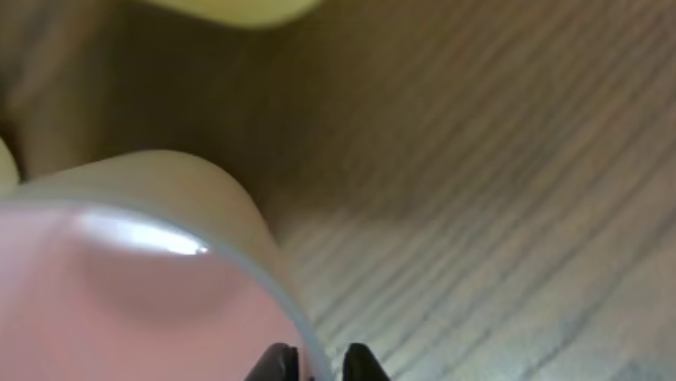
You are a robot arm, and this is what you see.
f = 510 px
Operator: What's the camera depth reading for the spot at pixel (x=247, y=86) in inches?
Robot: 5.9
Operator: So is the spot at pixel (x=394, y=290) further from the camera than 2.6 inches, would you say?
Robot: Yes.
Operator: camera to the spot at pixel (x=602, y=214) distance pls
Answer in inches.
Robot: 5.8
